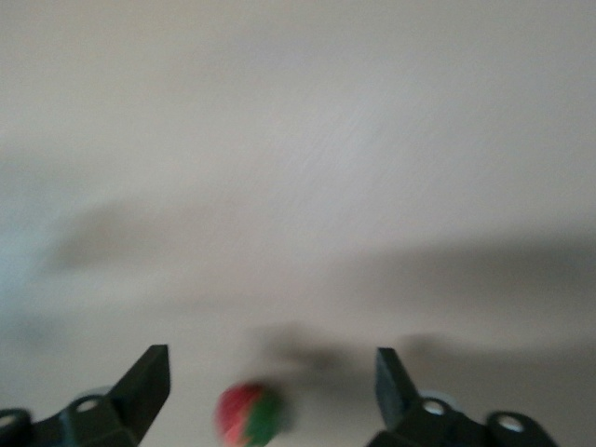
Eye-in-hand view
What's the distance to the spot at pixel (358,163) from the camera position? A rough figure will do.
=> 19 cm
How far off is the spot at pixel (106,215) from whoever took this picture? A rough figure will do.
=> 25 cm
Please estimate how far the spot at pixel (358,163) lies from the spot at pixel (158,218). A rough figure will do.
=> 14 cm
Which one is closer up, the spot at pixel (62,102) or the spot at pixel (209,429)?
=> the spot at pixel (209,429)
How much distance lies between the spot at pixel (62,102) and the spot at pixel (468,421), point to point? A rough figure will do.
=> 31 cm
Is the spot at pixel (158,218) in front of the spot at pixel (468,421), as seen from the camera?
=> no
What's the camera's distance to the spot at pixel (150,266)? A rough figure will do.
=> 24 cm
